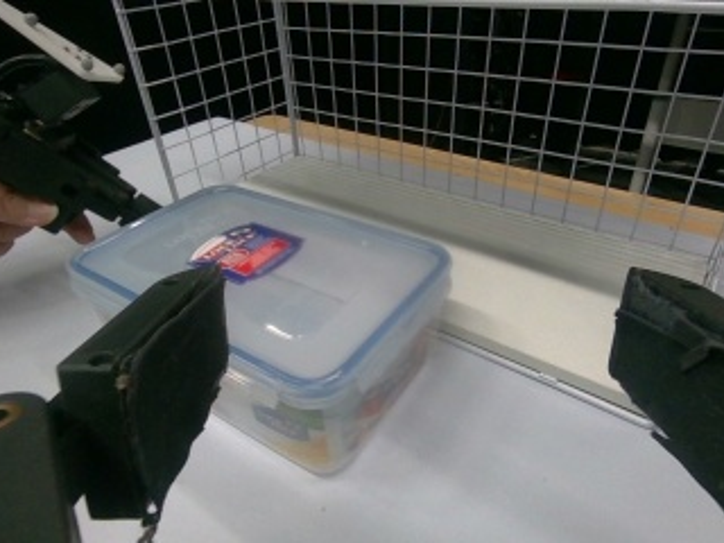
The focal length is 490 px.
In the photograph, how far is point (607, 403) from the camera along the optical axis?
0.833 feet

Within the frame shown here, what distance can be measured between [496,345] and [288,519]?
145 millimetres

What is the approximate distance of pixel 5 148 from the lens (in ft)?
0.937

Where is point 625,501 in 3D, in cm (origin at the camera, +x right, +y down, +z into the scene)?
(11.7, 10.2, 21.4)

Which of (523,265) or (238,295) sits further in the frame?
(523,265)

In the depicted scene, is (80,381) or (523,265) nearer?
(80,381)

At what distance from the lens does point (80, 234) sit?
0.343 m

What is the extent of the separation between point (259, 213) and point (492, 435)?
0.613 feet

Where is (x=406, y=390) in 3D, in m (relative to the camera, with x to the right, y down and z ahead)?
(0.025, 0.066, 0.273)

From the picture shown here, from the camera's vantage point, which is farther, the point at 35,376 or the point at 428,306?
the point at 35,376

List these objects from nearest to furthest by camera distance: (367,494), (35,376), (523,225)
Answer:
1. (367,494)
2. (35,376)
3. (523,225)

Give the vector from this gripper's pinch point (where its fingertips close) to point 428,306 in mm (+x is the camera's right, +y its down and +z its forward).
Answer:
(23, 11, 133)

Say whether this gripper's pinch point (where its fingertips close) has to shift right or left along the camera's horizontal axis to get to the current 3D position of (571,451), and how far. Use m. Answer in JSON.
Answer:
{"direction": "right", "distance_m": 0.091}

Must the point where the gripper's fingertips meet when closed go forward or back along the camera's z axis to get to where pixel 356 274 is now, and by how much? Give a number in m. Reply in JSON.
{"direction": "forward", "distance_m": 0.139}

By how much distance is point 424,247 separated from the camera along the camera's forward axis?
0.884ft

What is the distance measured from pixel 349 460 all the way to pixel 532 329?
0.436 ft

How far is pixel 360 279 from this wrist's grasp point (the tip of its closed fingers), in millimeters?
137

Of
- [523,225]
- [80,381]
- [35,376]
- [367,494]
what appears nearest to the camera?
[80,381]

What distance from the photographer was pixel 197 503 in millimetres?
225

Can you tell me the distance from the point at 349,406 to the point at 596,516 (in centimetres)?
11.7

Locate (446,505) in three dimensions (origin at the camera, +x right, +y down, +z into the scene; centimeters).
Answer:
(3.8, 10.4, 21.8)

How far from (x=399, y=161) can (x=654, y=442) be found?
35.9 centimetres

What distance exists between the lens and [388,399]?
9.84 inches

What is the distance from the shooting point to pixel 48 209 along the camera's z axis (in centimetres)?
30.6

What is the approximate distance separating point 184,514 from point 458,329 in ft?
0.570

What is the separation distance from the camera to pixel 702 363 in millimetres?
73

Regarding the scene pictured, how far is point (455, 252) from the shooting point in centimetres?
36.1
